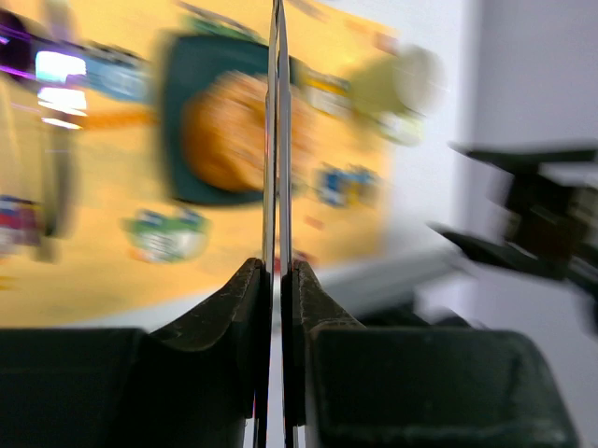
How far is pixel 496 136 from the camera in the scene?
74.6cm

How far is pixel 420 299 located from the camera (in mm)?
739

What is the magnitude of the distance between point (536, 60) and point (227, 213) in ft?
2.14

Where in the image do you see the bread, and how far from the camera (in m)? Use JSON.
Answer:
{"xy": [225, 131], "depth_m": 0.337}

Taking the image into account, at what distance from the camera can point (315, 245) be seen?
54.7 centimetres

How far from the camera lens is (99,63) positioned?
0.34 metres

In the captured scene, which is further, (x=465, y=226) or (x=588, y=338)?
(x=465, y=226)

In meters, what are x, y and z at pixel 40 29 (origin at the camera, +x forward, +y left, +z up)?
(0.313, 0.217, 0.171)

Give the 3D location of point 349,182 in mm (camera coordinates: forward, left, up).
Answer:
(571, -90, 70)

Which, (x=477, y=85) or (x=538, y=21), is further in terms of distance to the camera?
(x=477, y=85)

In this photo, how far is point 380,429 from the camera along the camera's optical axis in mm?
29

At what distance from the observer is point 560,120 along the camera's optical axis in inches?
25.94

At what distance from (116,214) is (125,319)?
116 mm

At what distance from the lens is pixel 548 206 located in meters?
0.35

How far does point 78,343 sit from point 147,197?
1.256 feet

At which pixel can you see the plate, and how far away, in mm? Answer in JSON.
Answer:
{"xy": [178, 84], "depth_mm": 374}

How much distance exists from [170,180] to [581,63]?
2.331ft

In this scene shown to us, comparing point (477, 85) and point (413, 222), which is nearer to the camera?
point (413, 222)

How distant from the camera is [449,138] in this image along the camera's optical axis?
0.72m
